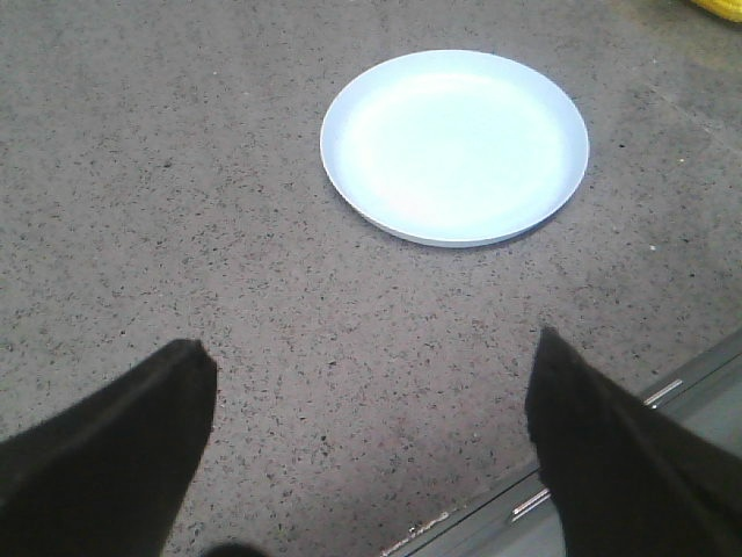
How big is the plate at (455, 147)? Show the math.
Actual size ≈ 18.0 cm
Edge pixels: (320, 148), (588, 148)
Apparent size = 588 - 320 = 268 px
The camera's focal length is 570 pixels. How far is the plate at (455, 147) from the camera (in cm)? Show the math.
Depth = focal length · actual size / apparent size = 570 · 18.0 / 268 = 38.3 cm
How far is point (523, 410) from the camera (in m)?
0.301
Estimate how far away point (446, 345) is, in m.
0.324
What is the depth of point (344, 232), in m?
0.372
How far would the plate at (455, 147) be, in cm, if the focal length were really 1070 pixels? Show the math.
Depth = focal length · actual size / apparent size = 1070 · 18.0 / 268 = 71.9 cm
